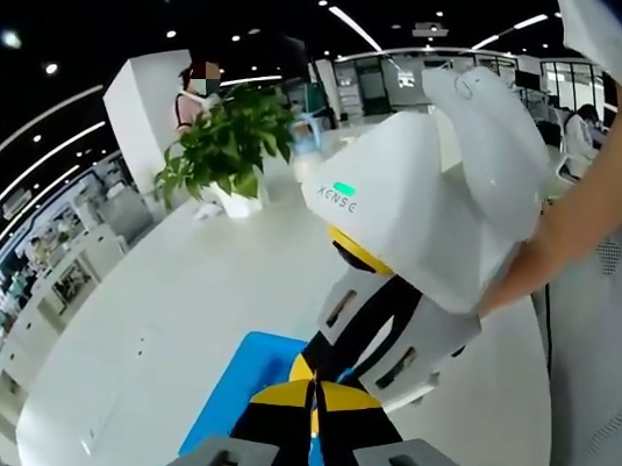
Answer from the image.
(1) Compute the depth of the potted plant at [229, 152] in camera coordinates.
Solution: That's 47 cm.
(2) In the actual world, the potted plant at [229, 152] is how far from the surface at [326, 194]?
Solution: 46 cm or so.
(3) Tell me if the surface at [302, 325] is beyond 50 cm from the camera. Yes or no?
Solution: No.
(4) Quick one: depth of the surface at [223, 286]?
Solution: Depth: 43 cm.
